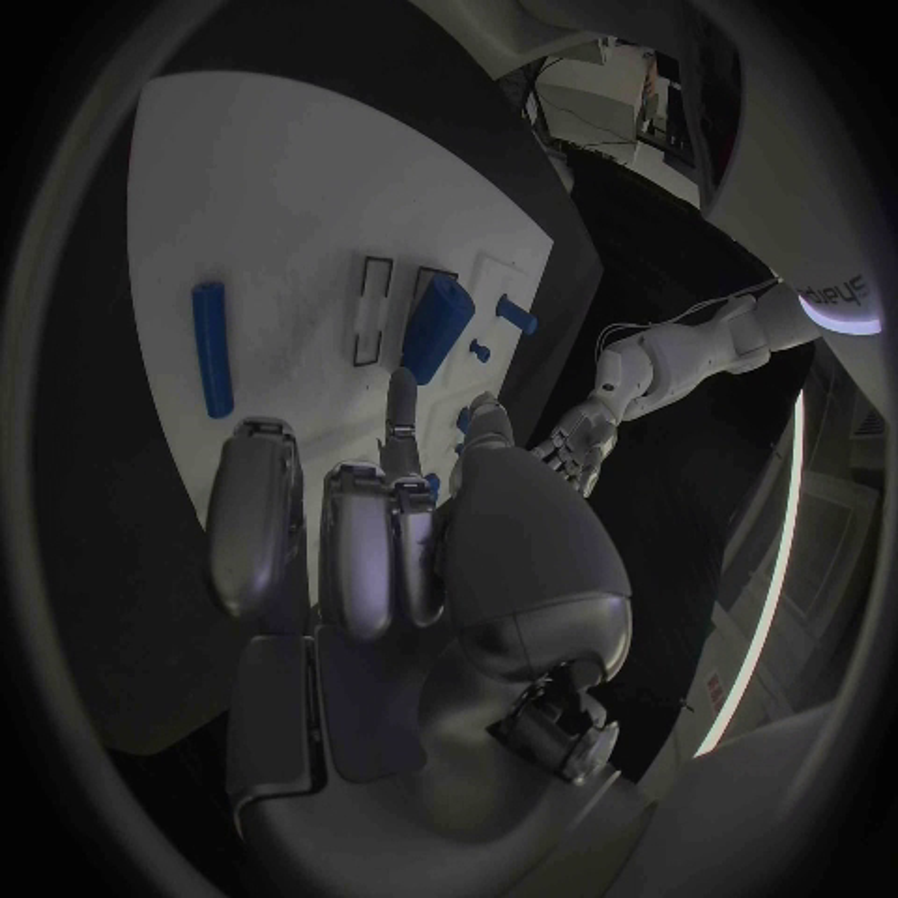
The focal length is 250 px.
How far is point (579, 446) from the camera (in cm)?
36.5
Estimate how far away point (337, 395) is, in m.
0.17
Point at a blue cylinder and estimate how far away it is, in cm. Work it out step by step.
Pixel: (444, 309)
Edge pixels: (413, 316), (453, 343)
Apparent size = √((453 − 413)² + (343 − 316)²) = 48 px
Actual size ≈ 3.1 cm
Distance from the camera = focal length × actual size ÷ apparent size = 250 × 3.1 ÷ 48 = 16.1 cm
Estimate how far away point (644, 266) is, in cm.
82.3
